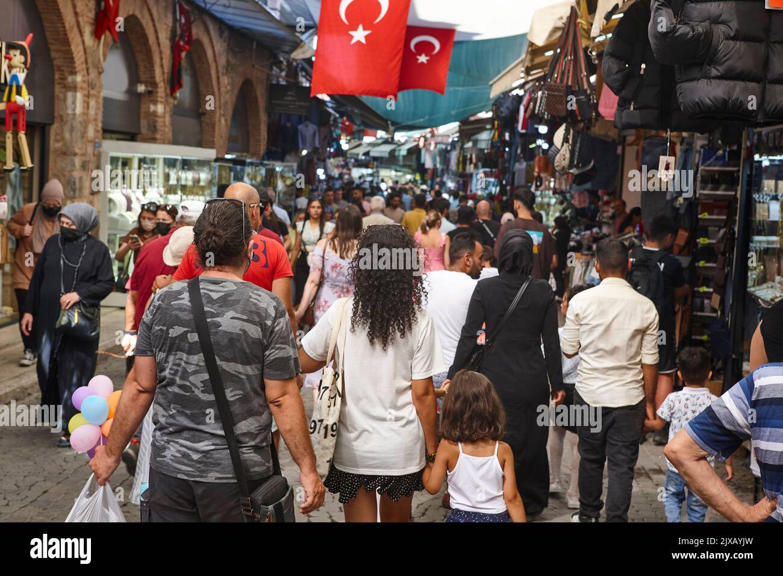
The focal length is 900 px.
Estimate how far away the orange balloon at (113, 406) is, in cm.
536.3
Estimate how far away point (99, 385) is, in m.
5.512
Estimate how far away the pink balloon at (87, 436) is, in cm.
525.4
